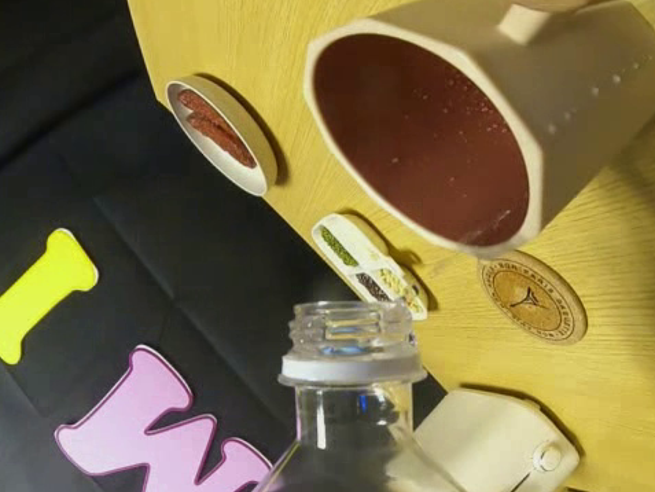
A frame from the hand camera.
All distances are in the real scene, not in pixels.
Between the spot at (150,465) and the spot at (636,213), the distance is 79.9 centimeters.
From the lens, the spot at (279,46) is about 37.6 centimeters away.
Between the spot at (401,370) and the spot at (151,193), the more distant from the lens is the spot at (151,193).
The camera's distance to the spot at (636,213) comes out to 20.7 centimeters.
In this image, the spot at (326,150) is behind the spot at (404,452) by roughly 37.3 centimeters.
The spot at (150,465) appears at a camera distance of 65.4 centimeters.
